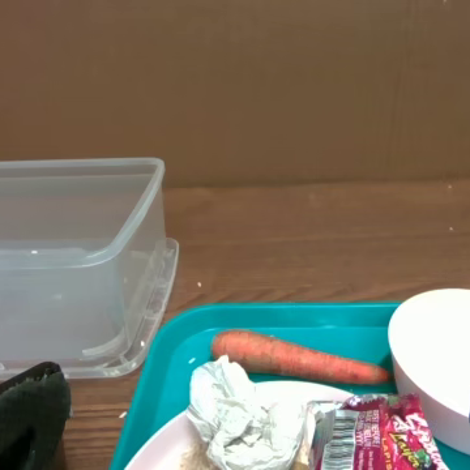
From the wrist camera's view, if the gripper slides left, is it moving away from or toward the red shiny snack wrapper?
A: toward B: away from
B: away from
If the box drawn around the orange carrot is expanded until it covers the red shiny snack wrapper too, which vertical edge of the box stays where it was, the left or right one?
A: left B: right
A: left
